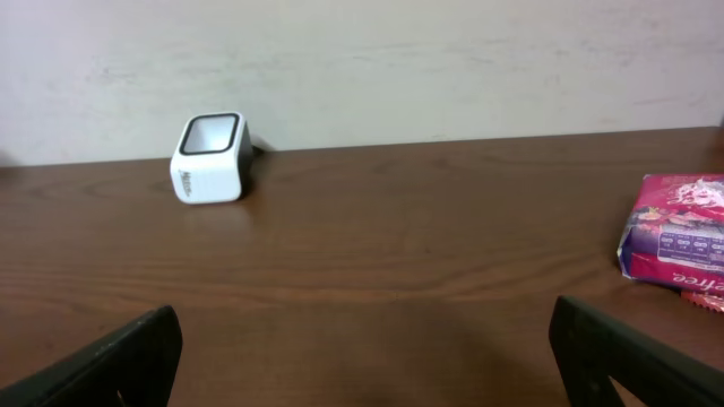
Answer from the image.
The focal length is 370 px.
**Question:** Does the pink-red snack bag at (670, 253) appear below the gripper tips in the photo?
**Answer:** No

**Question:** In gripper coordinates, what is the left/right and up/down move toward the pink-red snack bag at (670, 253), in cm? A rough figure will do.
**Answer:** Right 25 cm, down 9 cm

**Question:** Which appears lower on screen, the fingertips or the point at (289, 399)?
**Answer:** The point at (289, 399)

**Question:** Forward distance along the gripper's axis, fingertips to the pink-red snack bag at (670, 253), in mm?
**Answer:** Around 180 mm

